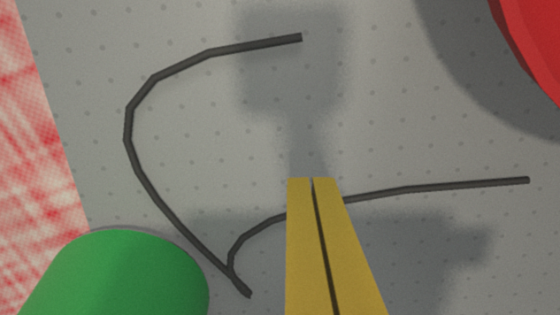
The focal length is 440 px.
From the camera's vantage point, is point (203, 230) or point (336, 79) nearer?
point (336, 79)

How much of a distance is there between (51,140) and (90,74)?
3.0 centimetres

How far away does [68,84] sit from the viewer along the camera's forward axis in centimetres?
14.8

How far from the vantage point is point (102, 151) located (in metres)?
0.159

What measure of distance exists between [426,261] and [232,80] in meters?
0.111

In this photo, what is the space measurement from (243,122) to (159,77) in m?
0.032

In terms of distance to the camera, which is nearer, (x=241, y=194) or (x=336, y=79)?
(x=336, y=79)

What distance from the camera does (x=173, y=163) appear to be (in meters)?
0.162

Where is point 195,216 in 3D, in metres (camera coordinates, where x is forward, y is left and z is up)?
(0.173, 0.033, -0.023)

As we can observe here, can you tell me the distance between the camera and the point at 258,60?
14.5 cm

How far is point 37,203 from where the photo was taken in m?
0.169

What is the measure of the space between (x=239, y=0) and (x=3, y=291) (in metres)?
0.159

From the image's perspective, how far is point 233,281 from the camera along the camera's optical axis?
0.606 ft

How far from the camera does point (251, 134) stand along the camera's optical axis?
157 mm

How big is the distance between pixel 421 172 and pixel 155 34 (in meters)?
0.106

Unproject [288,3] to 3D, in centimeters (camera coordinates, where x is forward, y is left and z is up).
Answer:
(13.7, -0.3, 4.8)

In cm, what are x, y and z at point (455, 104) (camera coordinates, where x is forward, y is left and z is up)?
(15.3, -6.1, 1.8)

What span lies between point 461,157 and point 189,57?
0.103 meters

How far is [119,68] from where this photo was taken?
14.5 centimetres

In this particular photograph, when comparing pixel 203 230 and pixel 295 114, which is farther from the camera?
pixel 203 230

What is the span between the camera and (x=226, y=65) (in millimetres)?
146
